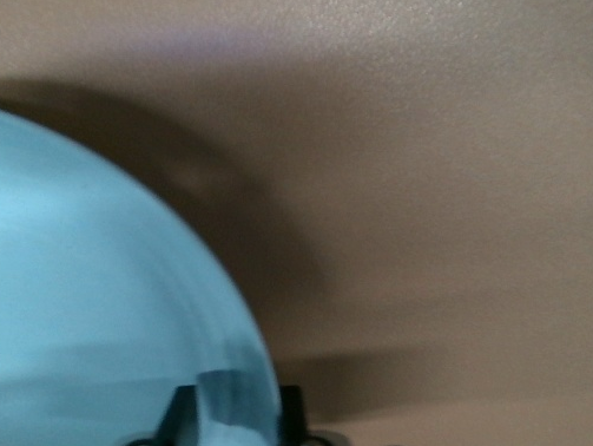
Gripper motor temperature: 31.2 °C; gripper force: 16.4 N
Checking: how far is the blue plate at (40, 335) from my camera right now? I'd estimate 0.139 m.
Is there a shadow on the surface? Yes
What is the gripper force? 16.4 N
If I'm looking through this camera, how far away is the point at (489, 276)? Roughly 0.144 m from the viewpoint.
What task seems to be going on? Picking up or placing a plate
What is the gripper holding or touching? The rim of a blue plate
